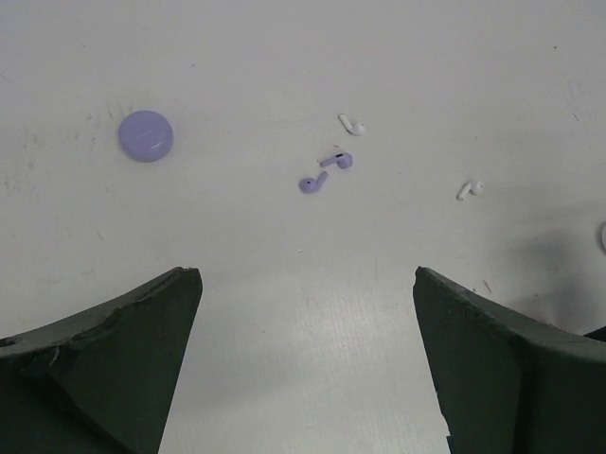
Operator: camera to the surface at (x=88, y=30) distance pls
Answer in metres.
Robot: 0.384 metres
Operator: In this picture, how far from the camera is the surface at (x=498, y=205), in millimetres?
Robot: 413 millimetres
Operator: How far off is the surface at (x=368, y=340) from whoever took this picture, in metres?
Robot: 0.352 metres
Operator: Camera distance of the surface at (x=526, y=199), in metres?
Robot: 0.421 metres
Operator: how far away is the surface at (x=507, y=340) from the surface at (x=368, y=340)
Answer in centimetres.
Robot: 28.6 centimetres
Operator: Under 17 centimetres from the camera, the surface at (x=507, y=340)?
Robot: yes
